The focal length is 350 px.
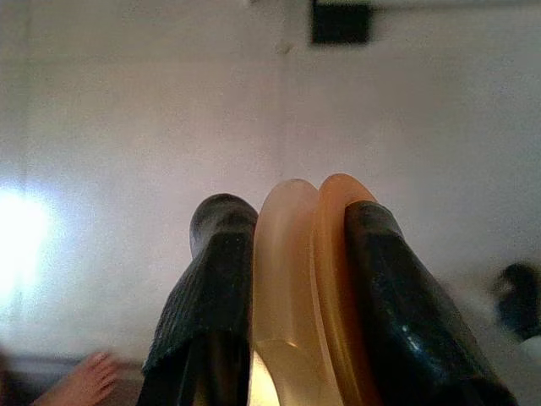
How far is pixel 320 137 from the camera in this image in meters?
0.674

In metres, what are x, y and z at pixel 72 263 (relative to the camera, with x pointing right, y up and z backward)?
(-0.456, -0.151, -0.777)

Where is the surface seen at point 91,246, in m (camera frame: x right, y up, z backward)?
(-0.406, -0.110, -0.766)

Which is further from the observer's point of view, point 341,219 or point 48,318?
point 48,318

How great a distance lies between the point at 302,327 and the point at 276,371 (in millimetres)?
11

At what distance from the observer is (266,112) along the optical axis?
69.0 centimetres

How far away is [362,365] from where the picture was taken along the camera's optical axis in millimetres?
60

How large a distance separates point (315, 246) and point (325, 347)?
0.021m

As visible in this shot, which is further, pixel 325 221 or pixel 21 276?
pixel 21 276

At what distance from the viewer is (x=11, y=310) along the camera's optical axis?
813 millimetres

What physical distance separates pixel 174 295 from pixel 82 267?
83.1 centimetres

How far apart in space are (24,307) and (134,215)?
0.372 m

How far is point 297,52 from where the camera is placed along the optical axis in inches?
26.53

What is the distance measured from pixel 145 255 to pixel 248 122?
36.2 cm

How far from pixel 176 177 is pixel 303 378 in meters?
0.698

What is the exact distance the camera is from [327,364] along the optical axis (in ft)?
0.203

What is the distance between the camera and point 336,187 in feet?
0.314

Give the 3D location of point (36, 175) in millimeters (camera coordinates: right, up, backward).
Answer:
(-546, 51, -790)

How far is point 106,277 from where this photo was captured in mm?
763

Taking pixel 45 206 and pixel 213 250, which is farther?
pixel 45 206

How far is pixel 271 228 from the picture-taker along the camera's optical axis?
3.36 inches
